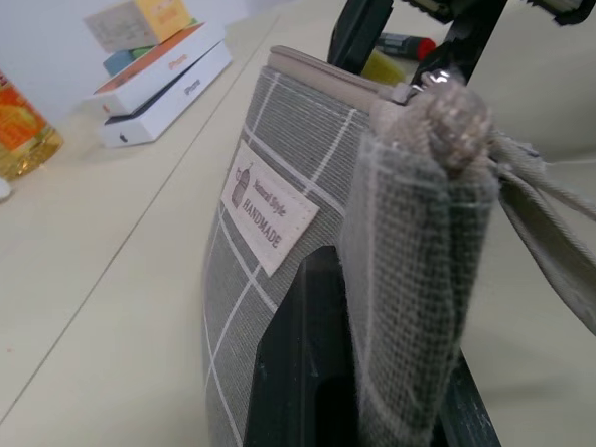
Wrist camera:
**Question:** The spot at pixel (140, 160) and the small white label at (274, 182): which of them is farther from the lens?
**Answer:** the spot at pixel (140, 160)

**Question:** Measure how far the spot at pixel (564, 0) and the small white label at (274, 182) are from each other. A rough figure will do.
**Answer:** 13 centimetres

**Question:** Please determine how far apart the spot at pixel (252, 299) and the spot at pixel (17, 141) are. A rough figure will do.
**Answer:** 53 centimetres

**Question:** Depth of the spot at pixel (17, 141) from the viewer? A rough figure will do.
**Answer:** 51 centimetres

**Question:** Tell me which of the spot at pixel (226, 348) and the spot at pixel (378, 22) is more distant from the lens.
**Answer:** the spot at pixel (378, 22)

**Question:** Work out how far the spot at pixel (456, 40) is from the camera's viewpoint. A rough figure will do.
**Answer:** 17 centimetres

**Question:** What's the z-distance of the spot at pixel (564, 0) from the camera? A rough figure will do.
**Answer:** 14 centimetres

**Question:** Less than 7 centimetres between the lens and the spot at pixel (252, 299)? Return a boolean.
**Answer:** false

